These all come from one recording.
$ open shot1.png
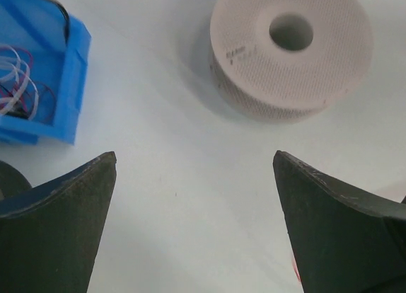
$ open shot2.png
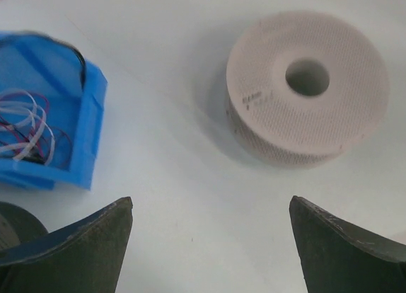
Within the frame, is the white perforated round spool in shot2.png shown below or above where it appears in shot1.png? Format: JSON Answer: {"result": "below"}
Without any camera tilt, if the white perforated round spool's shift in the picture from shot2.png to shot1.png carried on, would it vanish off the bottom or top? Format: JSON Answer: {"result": "top"}
